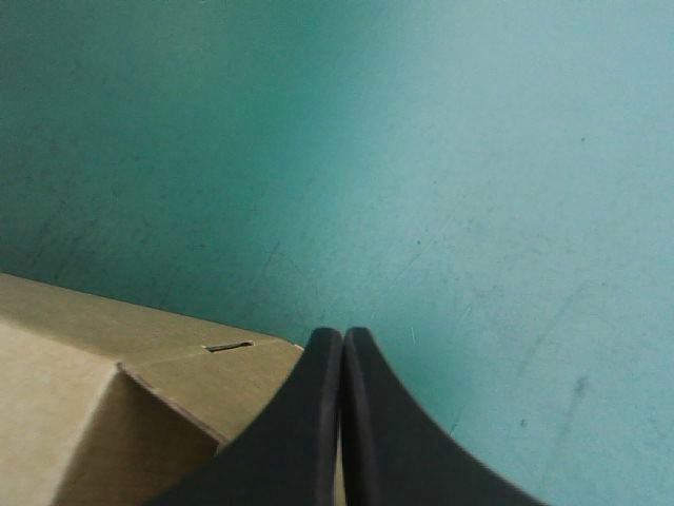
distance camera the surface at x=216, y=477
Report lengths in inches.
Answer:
2.5 in
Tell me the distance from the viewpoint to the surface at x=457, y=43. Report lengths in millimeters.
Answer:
345 mm
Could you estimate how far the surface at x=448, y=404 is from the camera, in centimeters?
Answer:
29.7 cm
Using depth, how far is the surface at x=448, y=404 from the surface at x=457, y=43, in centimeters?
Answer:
22.7 cm
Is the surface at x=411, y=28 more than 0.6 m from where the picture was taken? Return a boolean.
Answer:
False
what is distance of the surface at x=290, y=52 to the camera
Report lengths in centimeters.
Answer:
35.8 cm
